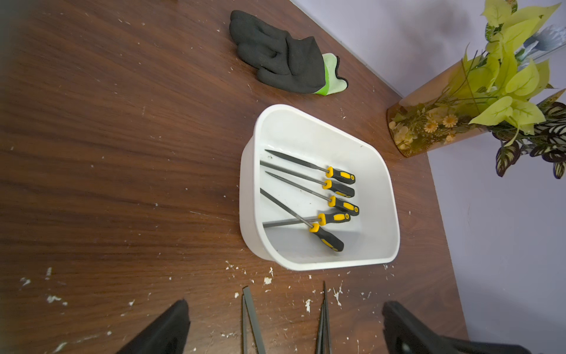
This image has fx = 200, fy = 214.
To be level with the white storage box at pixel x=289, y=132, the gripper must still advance 0.195 metres.
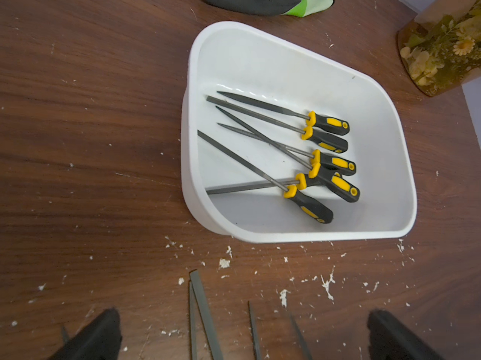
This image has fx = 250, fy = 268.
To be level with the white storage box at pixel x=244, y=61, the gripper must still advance 0.190 metres.
